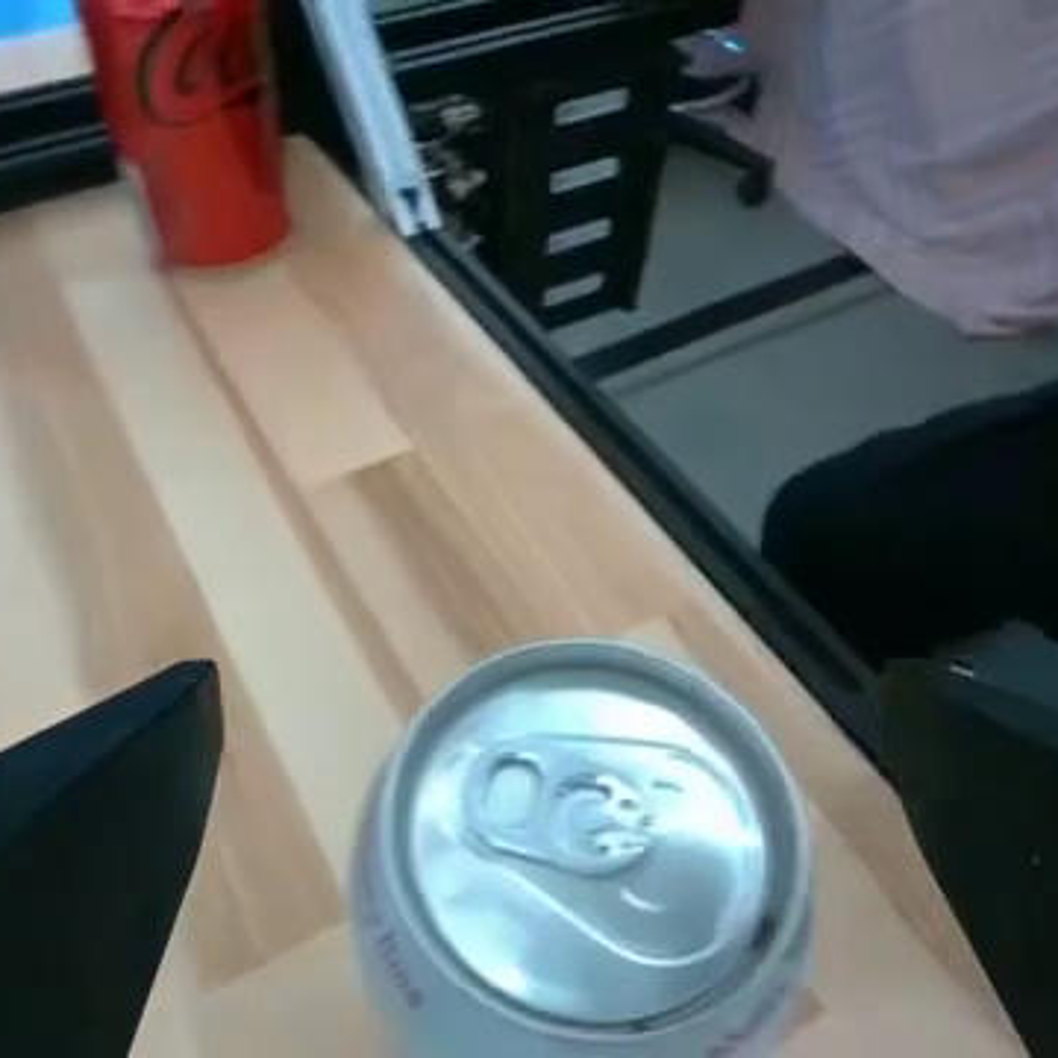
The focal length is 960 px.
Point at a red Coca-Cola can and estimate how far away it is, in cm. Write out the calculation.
Location: (177, 48)
Edges: (111, 137), (275, 117)
Span in the image = √((275 - 111)² + (137 - 117)²) = 165 px
Physical span ≈ 6.2 cm
Depth = focal length · physical span / span in the image = 960 · 6.2 / 165 = 36.1 cm
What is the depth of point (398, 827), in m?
0.13
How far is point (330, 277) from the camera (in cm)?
41.2
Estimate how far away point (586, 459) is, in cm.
33.9
